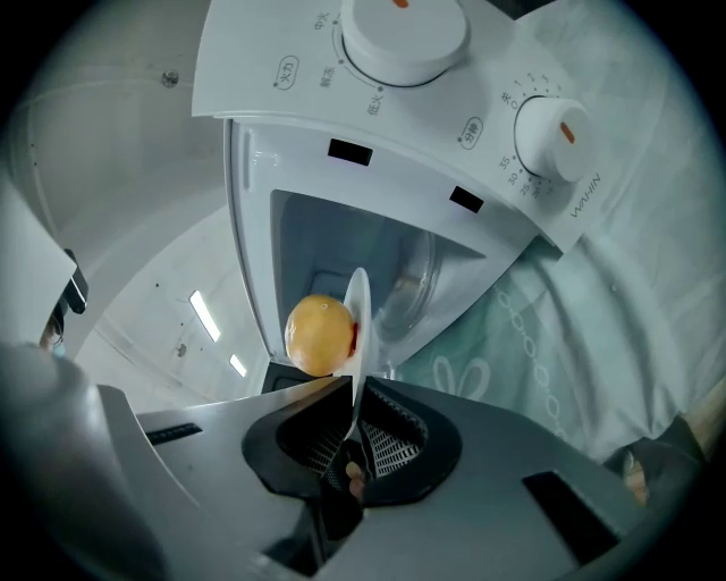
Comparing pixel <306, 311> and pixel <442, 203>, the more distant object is pixel <306, 311>.
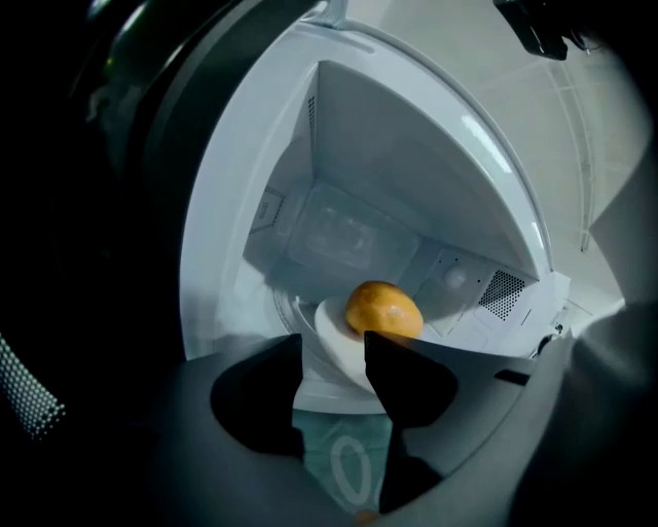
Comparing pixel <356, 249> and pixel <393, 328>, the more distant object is pixel <356, 249>.
